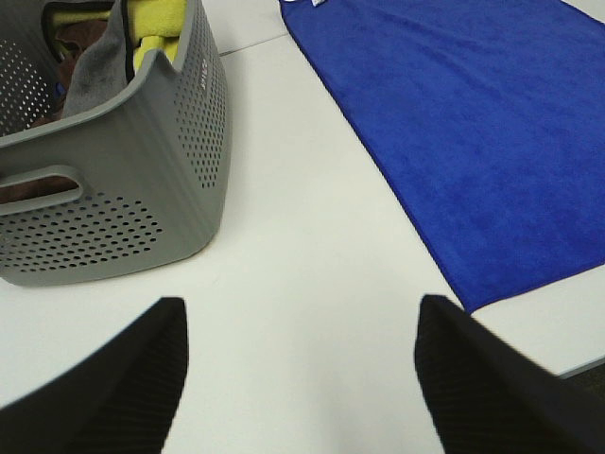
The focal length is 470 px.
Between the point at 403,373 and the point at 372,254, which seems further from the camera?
the point at 372,254

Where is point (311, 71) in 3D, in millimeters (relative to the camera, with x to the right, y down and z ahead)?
(14, -182, 629)

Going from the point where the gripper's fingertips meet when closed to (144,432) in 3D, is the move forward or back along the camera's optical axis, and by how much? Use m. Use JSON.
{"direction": "back", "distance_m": 0.030}

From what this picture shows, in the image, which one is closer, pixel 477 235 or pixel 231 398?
pixel 231 398

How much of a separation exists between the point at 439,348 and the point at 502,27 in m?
0.61

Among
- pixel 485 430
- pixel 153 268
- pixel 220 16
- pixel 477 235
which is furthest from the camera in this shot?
pixel 220 16

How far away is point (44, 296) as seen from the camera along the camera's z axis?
0.47 meters

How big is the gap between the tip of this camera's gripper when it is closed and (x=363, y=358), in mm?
265

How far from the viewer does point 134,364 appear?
0.09 metres

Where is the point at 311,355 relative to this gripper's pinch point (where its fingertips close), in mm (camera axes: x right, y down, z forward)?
(9, 88, 255)

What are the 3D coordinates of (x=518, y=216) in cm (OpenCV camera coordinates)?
(19.5, 0.9, 42.0)

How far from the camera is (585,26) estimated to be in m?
0.57

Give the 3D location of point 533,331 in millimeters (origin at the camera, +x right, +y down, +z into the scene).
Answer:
(176, 95, 356)

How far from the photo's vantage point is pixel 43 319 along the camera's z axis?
0.45 m

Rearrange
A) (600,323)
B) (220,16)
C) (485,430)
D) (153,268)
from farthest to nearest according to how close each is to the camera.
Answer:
(220,16) → (153,268) → (600,323) → (485,430)

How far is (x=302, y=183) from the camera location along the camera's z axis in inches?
19.65

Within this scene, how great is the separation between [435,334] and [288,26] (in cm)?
68.2

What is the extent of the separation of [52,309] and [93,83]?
23.1cm

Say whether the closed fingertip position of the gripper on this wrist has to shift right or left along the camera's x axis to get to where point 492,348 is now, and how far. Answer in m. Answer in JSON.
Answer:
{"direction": "right", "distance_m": 0.037}

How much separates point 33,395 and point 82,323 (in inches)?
16.05

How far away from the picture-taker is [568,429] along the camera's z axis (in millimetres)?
64

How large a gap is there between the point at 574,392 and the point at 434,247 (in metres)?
0.35

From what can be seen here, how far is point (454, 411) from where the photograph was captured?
0.10m

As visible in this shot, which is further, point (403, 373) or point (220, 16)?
point (220, 16)

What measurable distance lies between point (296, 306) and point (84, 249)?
0.643 ft

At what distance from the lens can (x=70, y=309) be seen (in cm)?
45.3

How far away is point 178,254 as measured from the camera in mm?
450
